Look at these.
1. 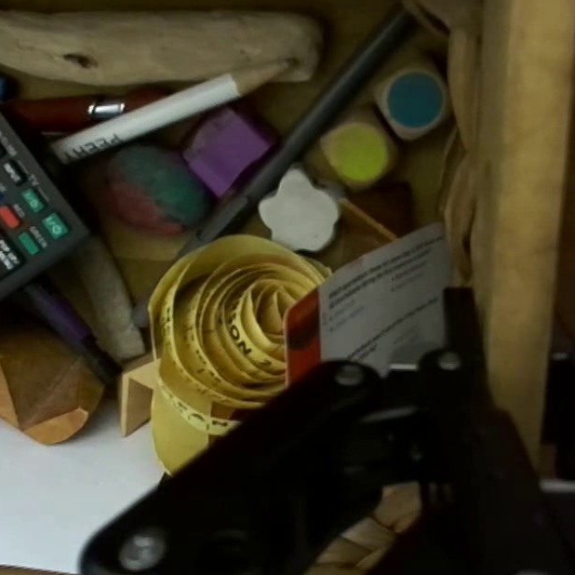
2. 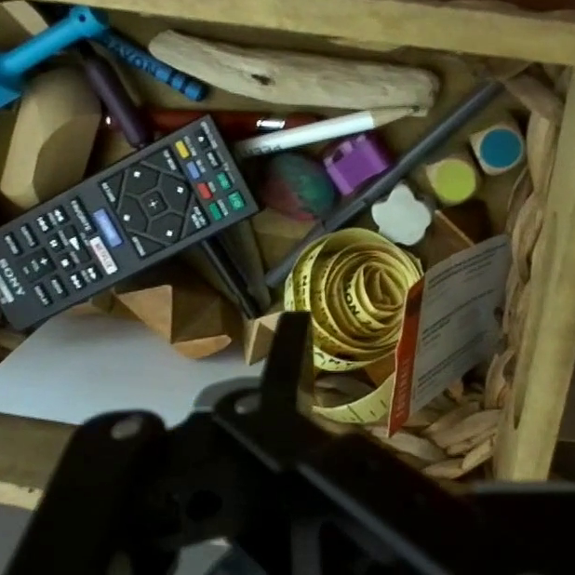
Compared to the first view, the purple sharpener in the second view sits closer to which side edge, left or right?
Right.

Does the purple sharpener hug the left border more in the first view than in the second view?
Yes.

